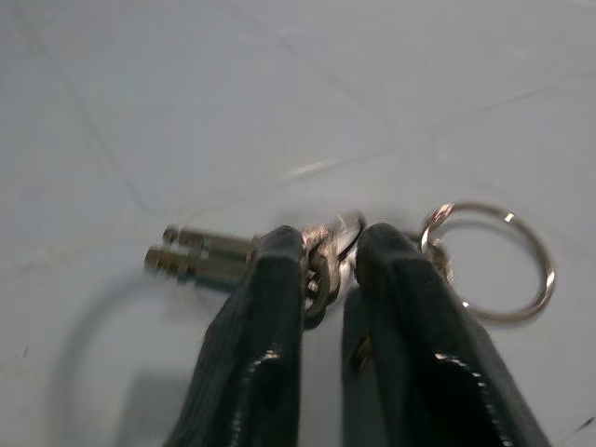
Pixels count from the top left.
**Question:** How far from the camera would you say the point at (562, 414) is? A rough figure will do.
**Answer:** Estimated at 9 cm.

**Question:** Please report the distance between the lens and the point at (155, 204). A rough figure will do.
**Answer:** Around 13 cm.

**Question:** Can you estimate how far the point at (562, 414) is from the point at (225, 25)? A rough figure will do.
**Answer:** Estimated: 24 cm.

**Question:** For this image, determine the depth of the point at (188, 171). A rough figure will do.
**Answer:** That's 14 cm.

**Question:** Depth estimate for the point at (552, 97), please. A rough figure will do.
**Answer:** Approximately 19 cm.

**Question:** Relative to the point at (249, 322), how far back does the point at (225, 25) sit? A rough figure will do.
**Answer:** About 16 cm further away.

